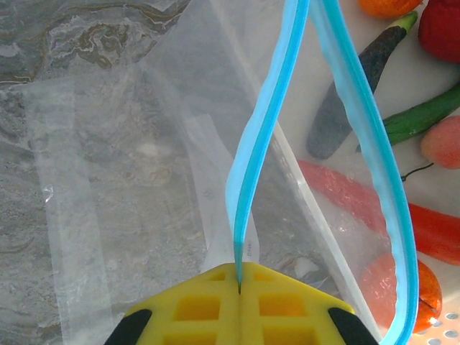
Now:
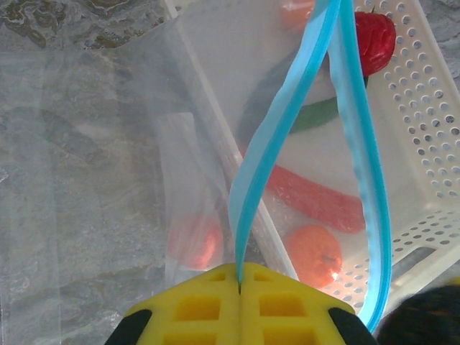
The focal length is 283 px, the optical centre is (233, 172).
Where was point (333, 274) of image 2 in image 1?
[430, 319]
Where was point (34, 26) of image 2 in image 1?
[101, 52]
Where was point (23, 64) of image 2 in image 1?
[93, 90]
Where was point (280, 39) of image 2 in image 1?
[357, 28]
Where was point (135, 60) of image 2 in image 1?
[193, 72]
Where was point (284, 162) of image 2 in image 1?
[363, 176]
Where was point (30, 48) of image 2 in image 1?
[98, 74]
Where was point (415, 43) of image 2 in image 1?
out of view
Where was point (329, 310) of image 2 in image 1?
on the gripper
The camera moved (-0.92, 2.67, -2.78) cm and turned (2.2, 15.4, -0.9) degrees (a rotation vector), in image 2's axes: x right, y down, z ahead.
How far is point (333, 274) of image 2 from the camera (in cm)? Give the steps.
Match in image 1: (430, 319)
Lens distortion: small
With the camera's turn undone = (430, 319) rotated by (-2.2, -15.4, 0.9) degrees = (333, 315)
Parallax in y = 315 - 274 = 41 px
Pixels from centre = 315 - 172 = 143 px
Depth = (focal length * move down - pixels from centre * move ahead) / parallax = (283 * 2.67 - 143 * (-2.78)) / 41 = (755.61 - (-397.54)) / 41 = 1153.15 / 41 = 28.1 cm
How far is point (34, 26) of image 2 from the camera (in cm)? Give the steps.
Match in image 1: (101, 52)
Lens distortion: small
With the camera's turn undone = (101, 52) rotated by (-2.2, -15.4, 0.9) degrees = (-2, 41)
Parallax in x = -2 - 34 = -36 px
Pixels from centre = -2 - 233 = -235 px
Depth = (focal length * move right - pixels from centre * move ahead) / parallax = (283 * (-0.92) - (-235) * (-2.78)) / (-36) = (-260.36 - 653.3) / (-36) = -913.66 / (-36) = 25.4 cm
